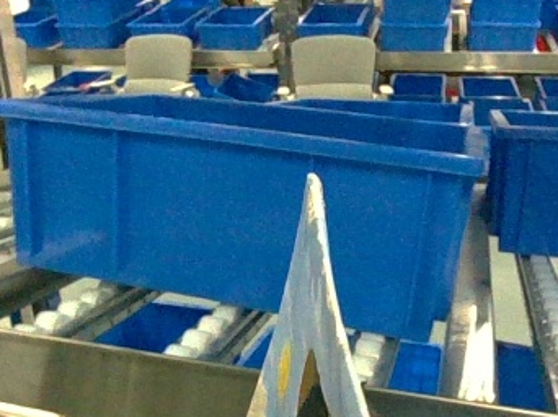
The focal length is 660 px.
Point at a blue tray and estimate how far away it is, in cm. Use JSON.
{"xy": [152, 227], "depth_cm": 63.6}
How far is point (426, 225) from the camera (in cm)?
55.0
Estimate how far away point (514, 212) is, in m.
0.892
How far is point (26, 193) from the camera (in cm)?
66.2
